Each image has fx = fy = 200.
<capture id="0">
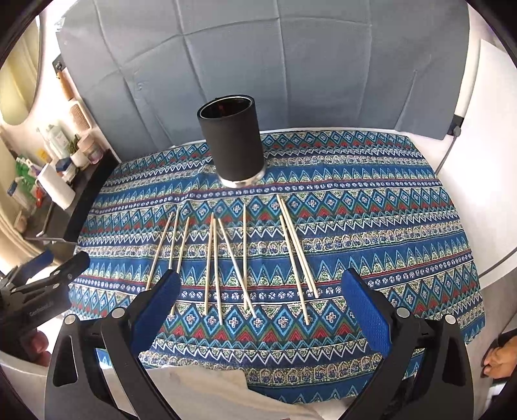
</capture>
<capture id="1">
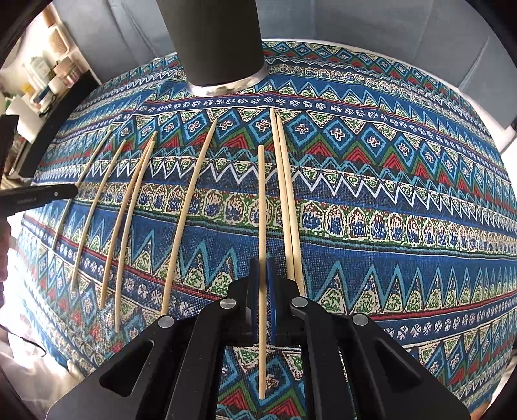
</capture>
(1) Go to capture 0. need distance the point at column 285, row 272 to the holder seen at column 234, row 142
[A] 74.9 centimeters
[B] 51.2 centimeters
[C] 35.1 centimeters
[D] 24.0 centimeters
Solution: [D] 24.0 centimeters
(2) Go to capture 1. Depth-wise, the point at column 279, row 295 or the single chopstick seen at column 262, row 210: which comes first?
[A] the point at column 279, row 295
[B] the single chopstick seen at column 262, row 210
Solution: [A] the point at column 279, row 295
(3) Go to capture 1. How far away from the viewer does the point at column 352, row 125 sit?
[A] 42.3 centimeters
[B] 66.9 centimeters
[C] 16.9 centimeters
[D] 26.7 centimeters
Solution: [C] 16.9 centimeters
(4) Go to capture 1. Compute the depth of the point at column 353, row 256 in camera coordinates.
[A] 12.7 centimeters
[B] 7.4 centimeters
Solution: [A] 12.7 centimeters
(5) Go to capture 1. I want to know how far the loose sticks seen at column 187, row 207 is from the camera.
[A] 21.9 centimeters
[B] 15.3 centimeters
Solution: [B] 15.3 centimeters
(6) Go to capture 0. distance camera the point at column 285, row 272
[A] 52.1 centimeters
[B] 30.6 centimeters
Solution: [B] 30.6 centimeters
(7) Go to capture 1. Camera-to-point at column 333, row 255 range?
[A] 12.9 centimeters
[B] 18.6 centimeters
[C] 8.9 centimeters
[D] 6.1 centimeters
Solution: [A] 12.9 centimeters
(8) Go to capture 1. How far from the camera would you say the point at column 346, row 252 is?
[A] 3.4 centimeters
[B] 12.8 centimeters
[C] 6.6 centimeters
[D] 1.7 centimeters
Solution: [B] 12.8 centimeters
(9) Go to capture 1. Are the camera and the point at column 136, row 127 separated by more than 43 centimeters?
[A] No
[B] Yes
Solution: [A] No
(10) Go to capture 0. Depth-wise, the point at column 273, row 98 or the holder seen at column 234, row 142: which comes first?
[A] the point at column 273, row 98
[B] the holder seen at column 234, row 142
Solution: [B] the holder seen at column 234, row 142
